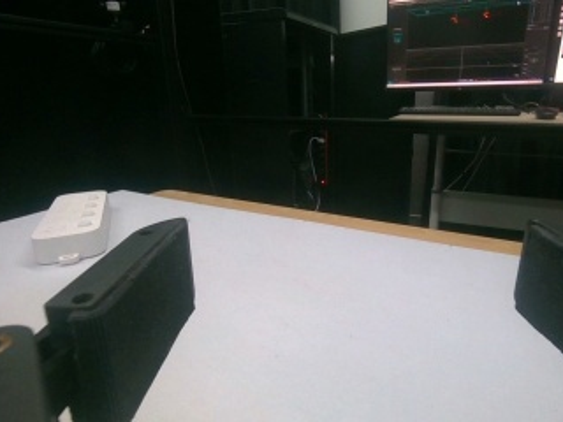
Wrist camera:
| farther one between point 150,138 and point 2,150 | Point 150,138. |
| estimated depth of point 428,51 | 1.6 m. |
| point 252,111 distance from lens | 1.8 m. |
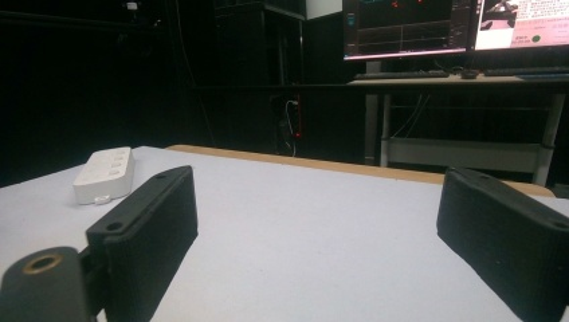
| farther one between point 434,164 and point 325,165 | Point 434,164. |
| estimated depth of point 46,14 | 1.1 m. |
| point 350,133 distance from lens | 2.1 m. |
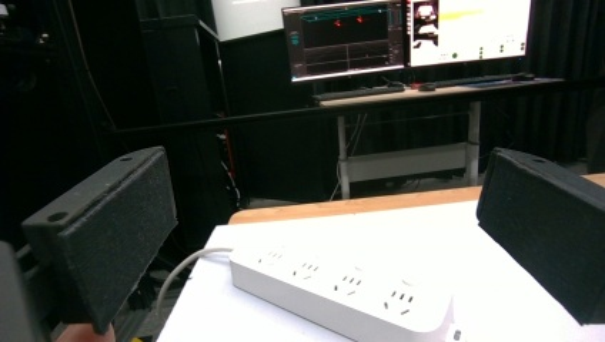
| farther one between point 304,184 and point 521,298 | Point 304,184. |
| estimated depth of point 47,27 | 1.0 m. |
| point 334,272 distance from lens | 0.3 m. |
